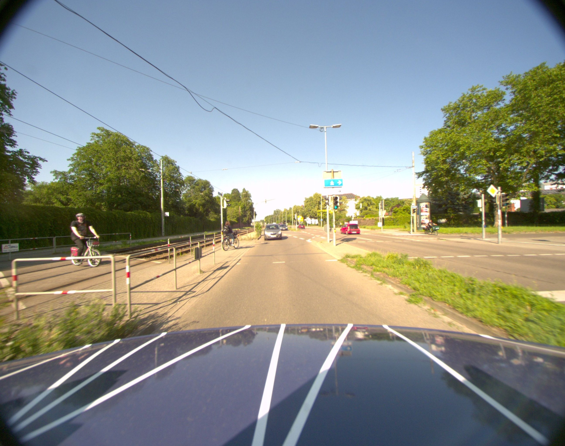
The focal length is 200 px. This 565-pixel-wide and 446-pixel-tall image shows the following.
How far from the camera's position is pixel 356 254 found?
9.58m

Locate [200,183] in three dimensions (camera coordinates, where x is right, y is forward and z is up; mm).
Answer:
(-21294, 51117, 10695)

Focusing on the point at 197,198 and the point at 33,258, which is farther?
the point at 197,198

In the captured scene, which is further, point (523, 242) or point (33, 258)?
point (523, 242)

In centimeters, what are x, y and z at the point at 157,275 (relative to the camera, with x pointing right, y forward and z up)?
(-412, 648, -164)

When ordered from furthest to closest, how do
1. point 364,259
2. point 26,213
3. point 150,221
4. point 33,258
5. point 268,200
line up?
point 268,200
point 150,221
point 26,213
point 33,258
point 364,259

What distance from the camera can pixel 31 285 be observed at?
5.62 m

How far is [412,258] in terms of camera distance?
8740 millimetres

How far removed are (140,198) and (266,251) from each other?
75.4ft

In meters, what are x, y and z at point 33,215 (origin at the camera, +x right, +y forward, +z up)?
(-16.32, 12.92, 0.62)

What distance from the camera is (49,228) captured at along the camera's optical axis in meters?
13.8

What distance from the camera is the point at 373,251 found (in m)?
10.9

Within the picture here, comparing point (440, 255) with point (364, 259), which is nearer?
point (364, 259)

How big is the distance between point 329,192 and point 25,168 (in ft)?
76.8

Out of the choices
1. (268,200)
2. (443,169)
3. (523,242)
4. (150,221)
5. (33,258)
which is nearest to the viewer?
(33,258)

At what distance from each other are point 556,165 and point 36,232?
54078 millimetres

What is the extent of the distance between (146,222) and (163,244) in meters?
7.94

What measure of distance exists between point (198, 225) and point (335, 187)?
35.4 m

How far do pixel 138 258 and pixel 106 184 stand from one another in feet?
75.0

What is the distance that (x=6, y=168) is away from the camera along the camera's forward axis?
13096 mm

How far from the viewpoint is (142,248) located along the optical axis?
14.6 metres

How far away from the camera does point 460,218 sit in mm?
41280

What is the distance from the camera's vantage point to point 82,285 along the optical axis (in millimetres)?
5518
